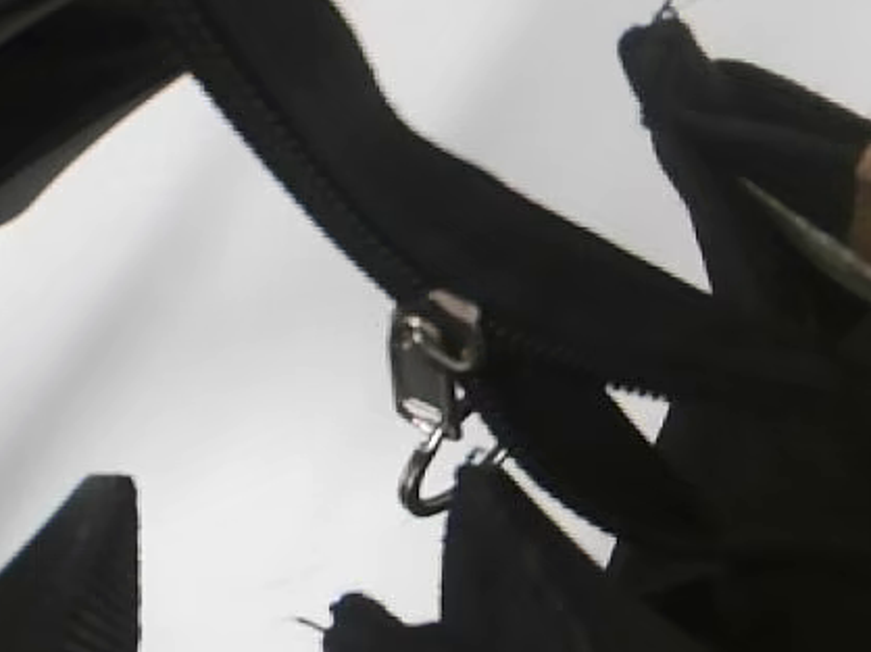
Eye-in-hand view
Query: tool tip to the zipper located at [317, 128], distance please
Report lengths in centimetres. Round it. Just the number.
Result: 5
